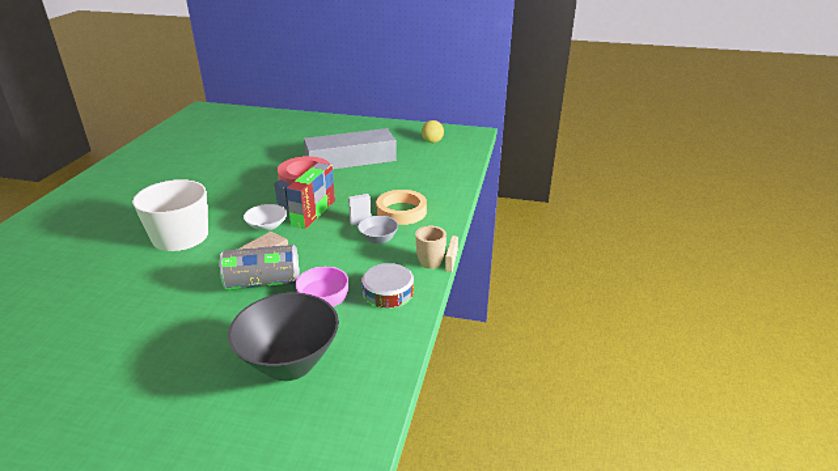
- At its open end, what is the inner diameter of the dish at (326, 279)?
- 8.1 cm.
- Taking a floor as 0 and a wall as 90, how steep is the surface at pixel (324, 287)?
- 0 deg.
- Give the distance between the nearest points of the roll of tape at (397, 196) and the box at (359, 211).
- 2.0 cm.
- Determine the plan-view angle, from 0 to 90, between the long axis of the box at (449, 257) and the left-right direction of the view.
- 78 deg.
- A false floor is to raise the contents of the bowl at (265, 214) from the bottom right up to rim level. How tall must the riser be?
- 2.7 cm.
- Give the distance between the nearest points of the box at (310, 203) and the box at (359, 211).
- 6.9 cm.
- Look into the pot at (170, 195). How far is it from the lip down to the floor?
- 8.6 cm.
